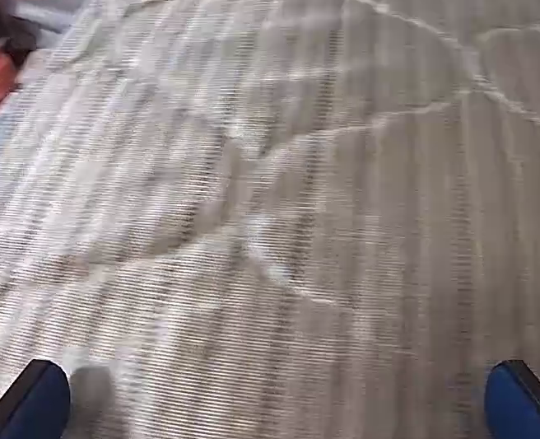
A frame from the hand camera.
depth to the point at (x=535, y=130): 16.2 centimetres
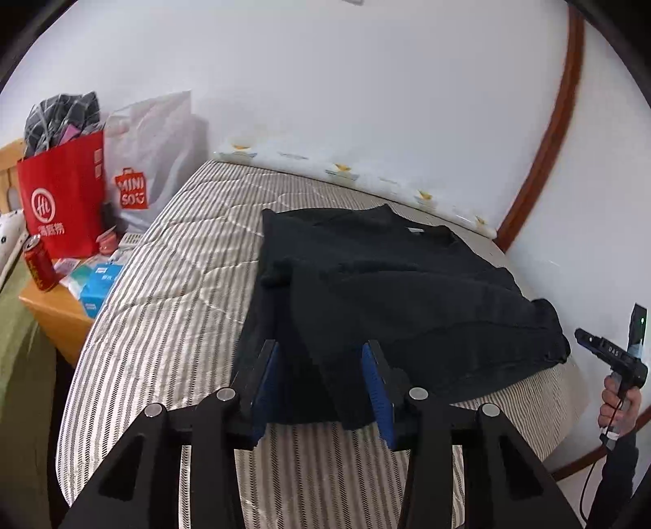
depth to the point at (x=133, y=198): 40.3 centimetres
